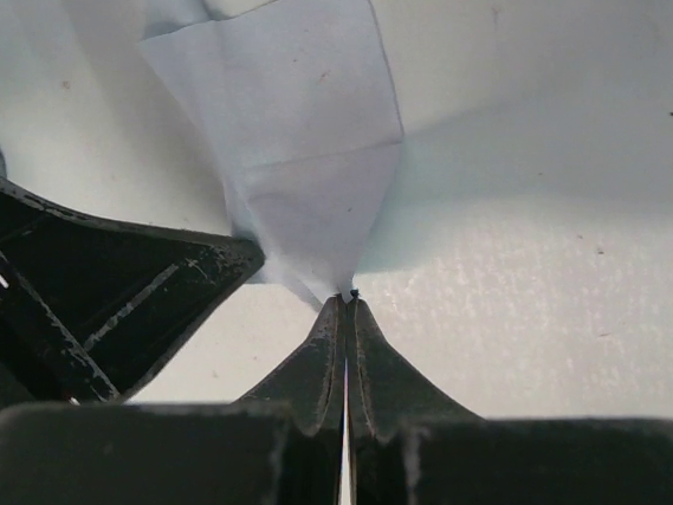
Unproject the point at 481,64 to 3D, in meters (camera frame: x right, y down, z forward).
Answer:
(0.043, -0.055, 0.147)

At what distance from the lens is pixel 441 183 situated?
168 mm

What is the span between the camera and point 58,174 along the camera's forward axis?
27.6cm

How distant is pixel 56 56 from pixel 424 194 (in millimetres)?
187

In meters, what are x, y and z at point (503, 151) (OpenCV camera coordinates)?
(0.051, -0.031, 0.154)

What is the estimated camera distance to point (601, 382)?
0.17 meters

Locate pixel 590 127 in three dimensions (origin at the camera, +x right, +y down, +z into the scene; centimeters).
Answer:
(7.1, -3.5, 13.9)

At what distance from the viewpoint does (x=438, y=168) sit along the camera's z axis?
167 millimetres

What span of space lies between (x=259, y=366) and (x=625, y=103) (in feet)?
0.64

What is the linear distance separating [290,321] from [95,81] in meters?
0.14

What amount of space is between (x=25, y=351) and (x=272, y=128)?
10.9cm

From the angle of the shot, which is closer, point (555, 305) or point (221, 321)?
point (555, 305)

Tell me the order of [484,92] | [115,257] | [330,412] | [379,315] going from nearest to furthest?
1. [330,412]
2. [484,92]
3. [115,257]
4. [379,315]

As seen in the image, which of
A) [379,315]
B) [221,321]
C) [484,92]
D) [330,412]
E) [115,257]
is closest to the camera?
[330,412]

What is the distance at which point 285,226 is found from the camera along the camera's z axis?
0.677ft

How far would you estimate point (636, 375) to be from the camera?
0.16 meters

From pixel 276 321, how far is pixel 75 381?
0.313ft

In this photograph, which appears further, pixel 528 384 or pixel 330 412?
pixel 528 384

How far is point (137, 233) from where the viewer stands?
177 millimetres

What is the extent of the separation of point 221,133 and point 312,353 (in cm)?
13.2

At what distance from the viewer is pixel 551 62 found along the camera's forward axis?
138mm

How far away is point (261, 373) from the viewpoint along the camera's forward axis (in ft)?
0.85

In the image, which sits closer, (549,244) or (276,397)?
(276,397)
